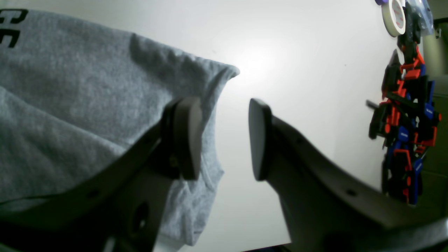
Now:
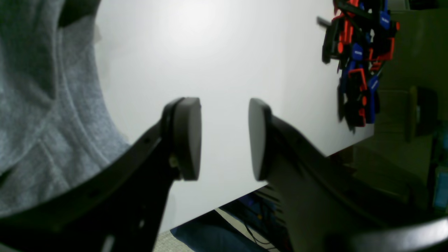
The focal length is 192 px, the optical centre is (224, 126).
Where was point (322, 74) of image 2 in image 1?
[368, 149]
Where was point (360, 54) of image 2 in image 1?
[406, 136]
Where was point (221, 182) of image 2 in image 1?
[271, 227]
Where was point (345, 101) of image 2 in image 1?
[389, 177]
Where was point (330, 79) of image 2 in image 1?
[376, 154]
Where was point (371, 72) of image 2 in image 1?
[416, 154]
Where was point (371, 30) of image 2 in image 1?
[417, 117]
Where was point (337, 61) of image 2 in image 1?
[383, 138]
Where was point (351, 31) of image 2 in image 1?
[398, 115]
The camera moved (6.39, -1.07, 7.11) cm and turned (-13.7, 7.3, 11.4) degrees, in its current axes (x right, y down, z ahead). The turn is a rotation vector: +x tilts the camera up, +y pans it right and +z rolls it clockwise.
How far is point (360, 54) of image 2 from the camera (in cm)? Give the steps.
Match in image 1: (406, 136)
Lens distortion: small
Corrected for the turn = (406, 136) rotated by (13.7, -7.3, -11.4) degrees = (364, 59)
Shift in y = 59 - 54 = 5 px, too small to triangulate
Depth ≈ 45.1 cm
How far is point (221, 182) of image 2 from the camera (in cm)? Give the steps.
Match in image 1: (271, 227)
Lens distortion: small
Corrected for the turn = (271, 227) rotated by (13.7, -7.3, -11.4) degrees = (256, 165)
Shift in x = 256 - 221 = 35 px
Pixels from centre = 256 - 224 = 32 px
Depth = (focal length × move right - pixels from centre × move ahead) / shift = (192 × 6.39 - 32 × 7.11) / 35 = (1226.88 - 227.52) / 35 = 999.36 / 35 = 28.6 cm
